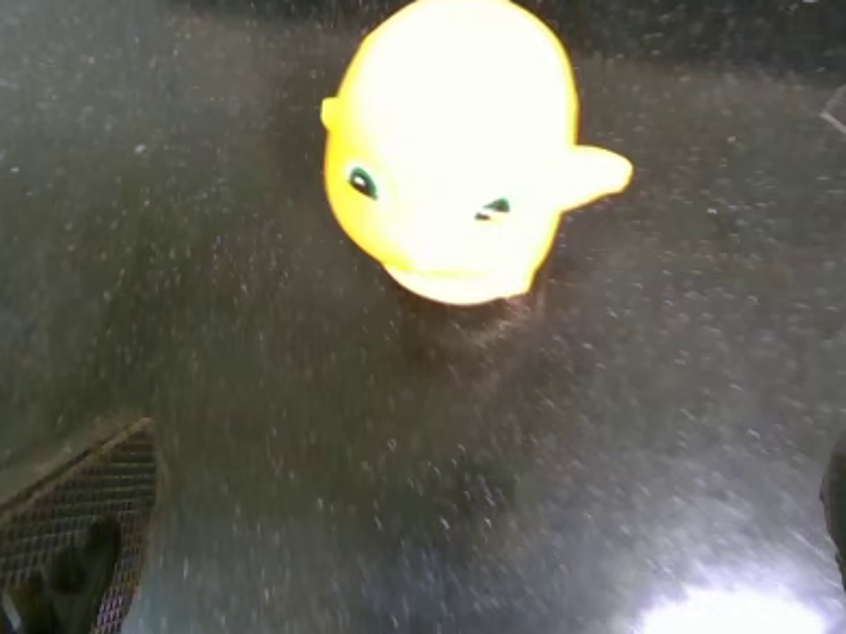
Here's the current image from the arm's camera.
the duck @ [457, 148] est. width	6.7 cm
